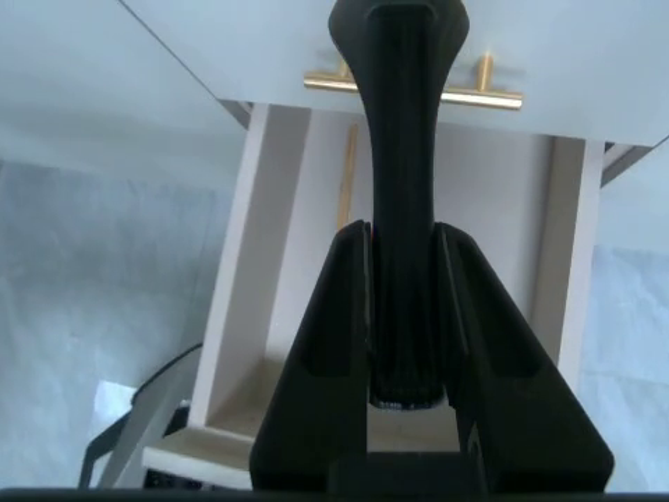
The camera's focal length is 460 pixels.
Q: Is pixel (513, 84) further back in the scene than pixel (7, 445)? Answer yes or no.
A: no
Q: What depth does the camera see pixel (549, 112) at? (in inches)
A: 12.3 inches
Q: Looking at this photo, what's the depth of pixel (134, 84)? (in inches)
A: 15.3 inches
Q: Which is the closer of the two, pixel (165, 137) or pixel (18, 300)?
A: pixel (165, 137)
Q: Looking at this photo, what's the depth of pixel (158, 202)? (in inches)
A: 42.9 inches
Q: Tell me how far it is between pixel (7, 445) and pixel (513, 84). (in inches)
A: 52.0 inches
